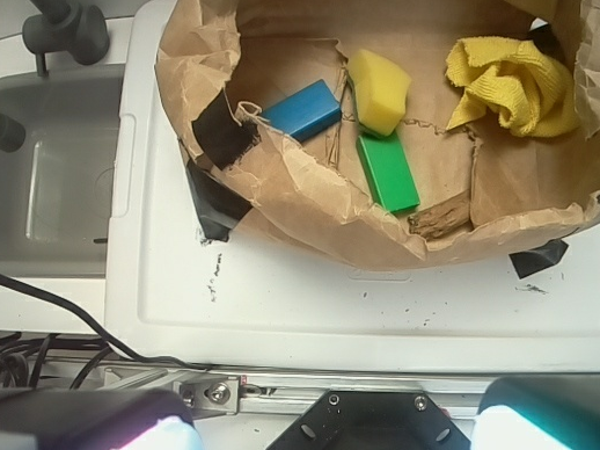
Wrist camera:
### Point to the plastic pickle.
Not visible.

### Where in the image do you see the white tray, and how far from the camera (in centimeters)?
(x=319, y=310), 28 cm

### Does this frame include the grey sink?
Yep.

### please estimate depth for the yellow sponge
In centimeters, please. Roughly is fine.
25 cm.

